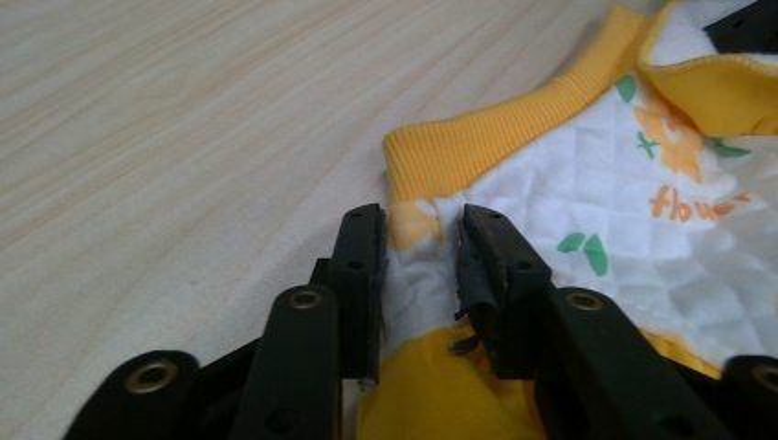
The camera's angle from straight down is 23 deg.
